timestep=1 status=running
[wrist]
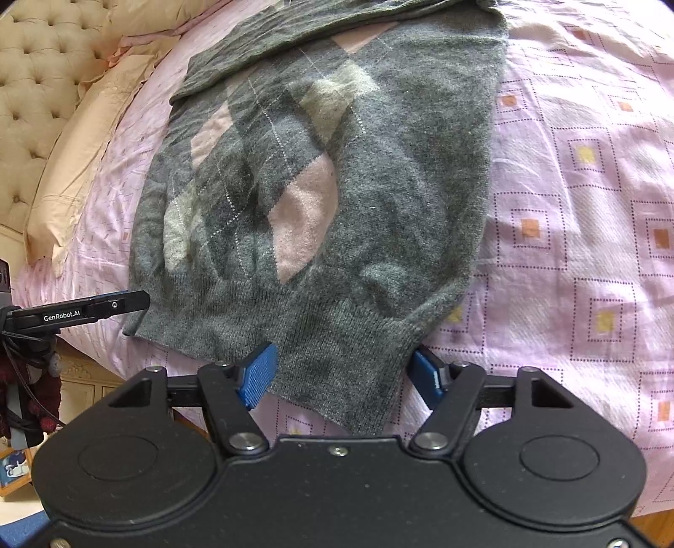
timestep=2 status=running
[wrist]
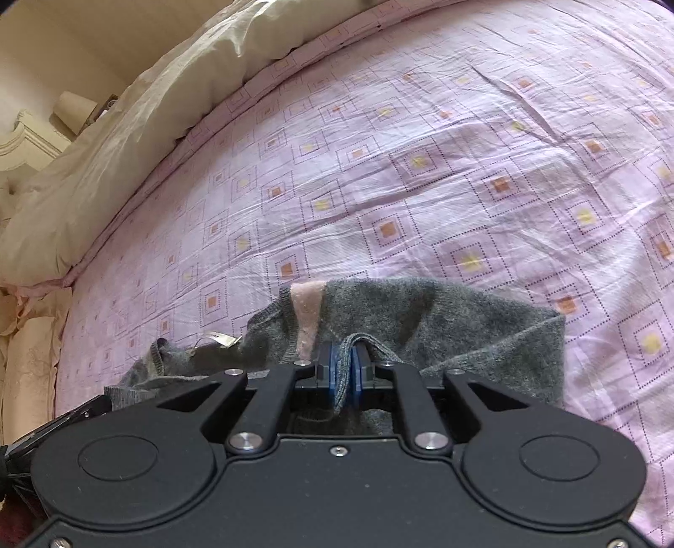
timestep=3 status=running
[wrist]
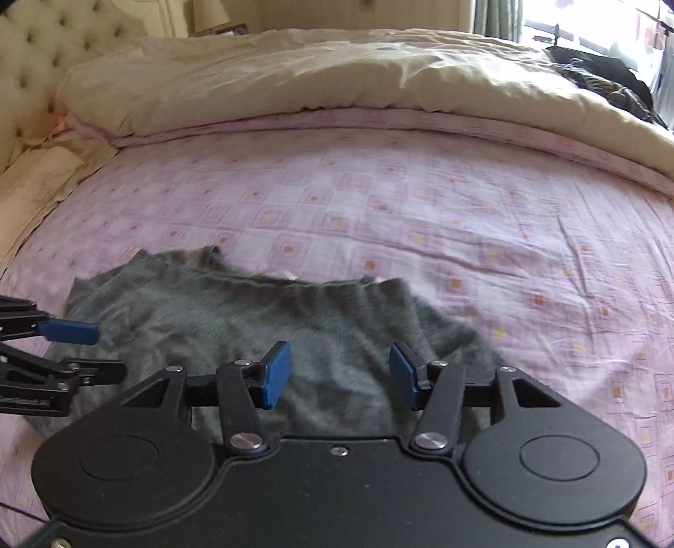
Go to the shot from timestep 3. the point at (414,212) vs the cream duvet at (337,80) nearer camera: The point at (414,212).
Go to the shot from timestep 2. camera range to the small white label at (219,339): 221 millimeters.
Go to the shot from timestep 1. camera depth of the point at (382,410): 135 millimeters.
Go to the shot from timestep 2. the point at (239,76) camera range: 372 millimeters.
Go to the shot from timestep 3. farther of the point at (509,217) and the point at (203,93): The point at (203,93).
